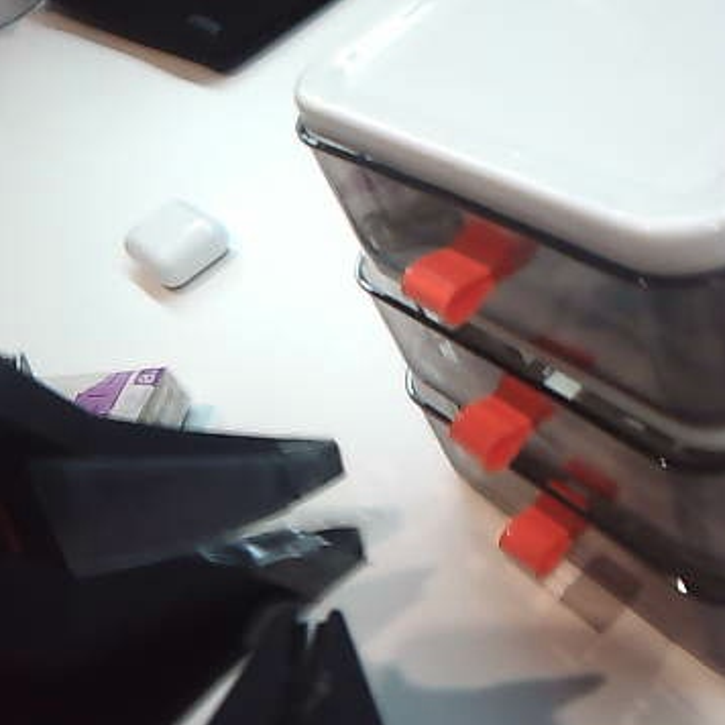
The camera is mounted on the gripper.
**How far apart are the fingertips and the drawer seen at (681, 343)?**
The drawer seen at (681, 343) is located 9.9 cm from the end effector's fingertips.

